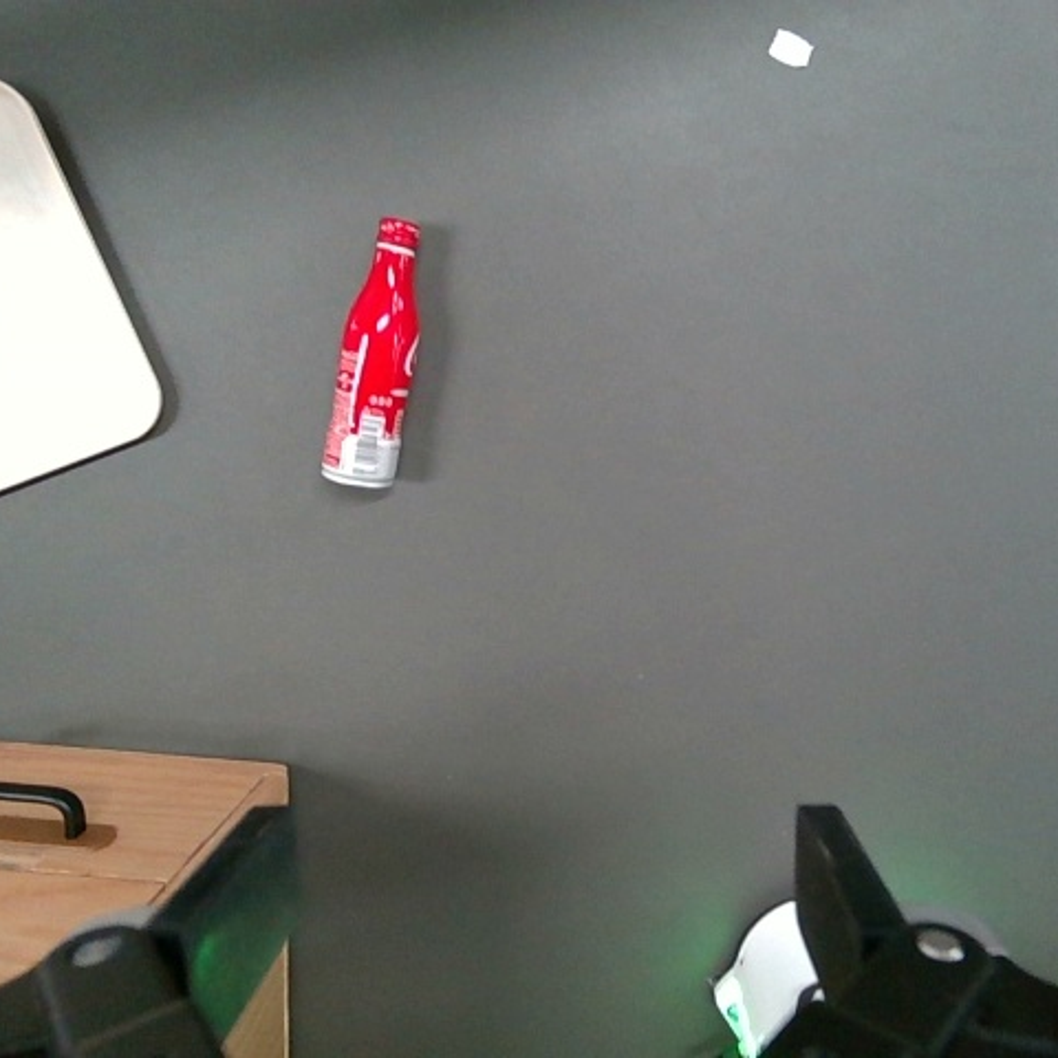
Placing a thin print of this photo face down on a lightbox and looking down through the paper, which side would the tray near column 54, row 386 appear on: right or left? Right
In photo terms, if a rope tied to the tray near column 54, row 386 is pulled leftwards, does the tray near column 54, row 386 move toward the centre or away from the centre? Away from the centre
